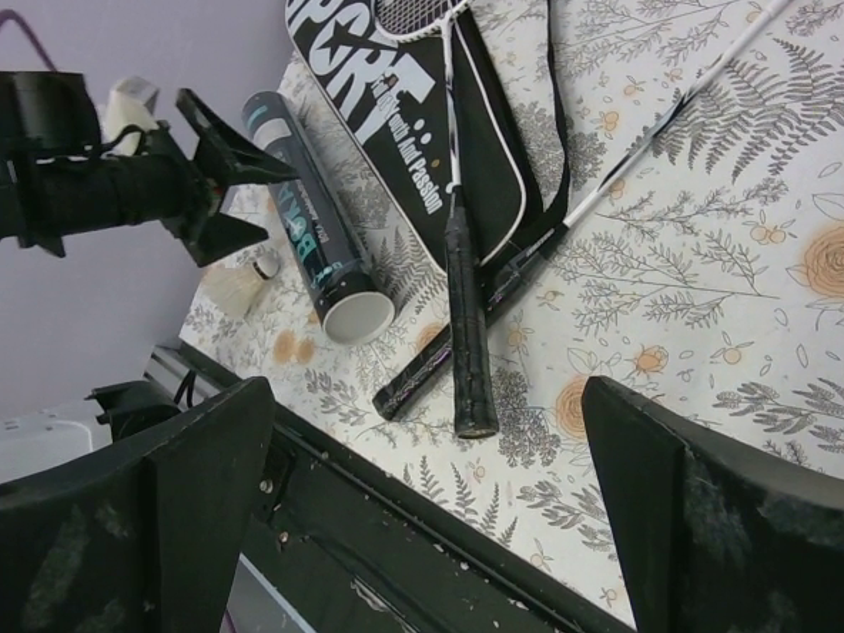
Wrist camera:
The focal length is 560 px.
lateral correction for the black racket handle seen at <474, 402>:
Right.
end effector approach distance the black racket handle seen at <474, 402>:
0.120 metres.
